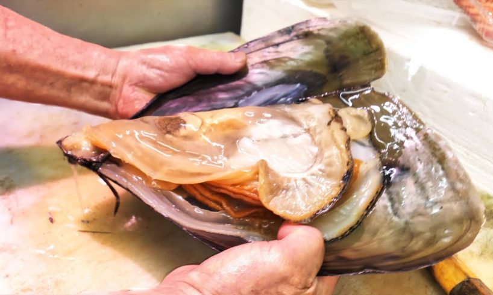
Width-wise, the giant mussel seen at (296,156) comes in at 160 millimetres.
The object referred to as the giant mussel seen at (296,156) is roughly 290 millimetres long.
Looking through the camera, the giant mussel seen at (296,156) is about 485 millimetres away.
